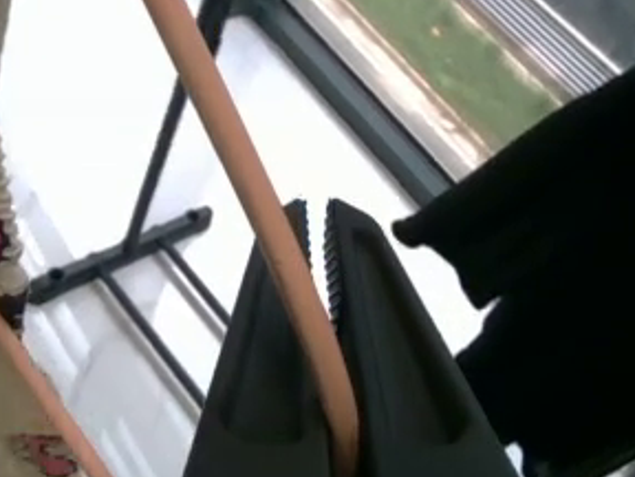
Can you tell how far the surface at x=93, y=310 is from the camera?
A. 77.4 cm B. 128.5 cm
B
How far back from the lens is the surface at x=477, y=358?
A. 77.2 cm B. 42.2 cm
A
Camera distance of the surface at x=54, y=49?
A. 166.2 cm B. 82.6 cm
A
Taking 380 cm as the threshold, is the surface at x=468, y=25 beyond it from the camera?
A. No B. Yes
A
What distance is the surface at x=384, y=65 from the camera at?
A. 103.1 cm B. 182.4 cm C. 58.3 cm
B
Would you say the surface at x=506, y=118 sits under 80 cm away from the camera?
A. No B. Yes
A
